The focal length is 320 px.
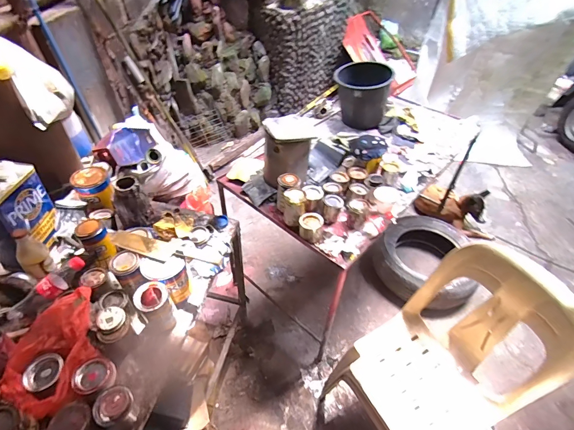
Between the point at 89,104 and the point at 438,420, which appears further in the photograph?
the point at 89,104

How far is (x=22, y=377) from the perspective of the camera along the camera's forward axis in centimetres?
66.1

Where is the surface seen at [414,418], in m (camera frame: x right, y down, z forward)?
(0.379, 0.602, 0.954)

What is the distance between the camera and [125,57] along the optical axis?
185.8cm

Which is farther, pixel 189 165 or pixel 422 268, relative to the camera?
pixel 189 165

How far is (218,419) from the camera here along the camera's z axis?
1.324m

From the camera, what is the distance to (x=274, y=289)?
1731mm

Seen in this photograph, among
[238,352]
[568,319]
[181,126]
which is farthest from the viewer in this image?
[181,126]

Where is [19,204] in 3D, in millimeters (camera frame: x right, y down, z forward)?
(-684, -26, 824)

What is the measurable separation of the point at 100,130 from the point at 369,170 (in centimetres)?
145.9

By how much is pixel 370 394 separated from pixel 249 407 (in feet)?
2.016

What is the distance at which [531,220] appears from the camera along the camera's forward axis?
2230 mm

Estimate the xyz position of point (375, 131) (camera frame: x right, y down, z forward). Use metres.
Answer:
(0.450, -0.424, 1.640)

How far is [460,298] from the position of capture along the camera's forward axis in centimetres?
160.6

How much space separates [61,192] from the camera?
3.891 feet

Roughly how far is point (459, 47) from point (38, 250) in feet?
9.274

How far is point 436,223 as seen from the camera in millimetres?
1933

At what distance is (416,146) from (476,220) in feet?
2.825

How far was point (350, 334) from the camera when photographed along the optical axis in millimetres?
1572

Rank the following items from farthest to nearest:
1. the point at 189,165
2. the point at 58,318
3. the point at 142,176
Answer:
the point at 189,165 → the point at 142,176 → the point at 58,318

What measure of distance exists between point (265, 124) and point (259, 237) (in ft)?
3.364

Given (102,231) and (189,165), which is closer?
(102,231)

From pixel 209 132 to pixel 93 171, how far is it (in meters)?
1.655
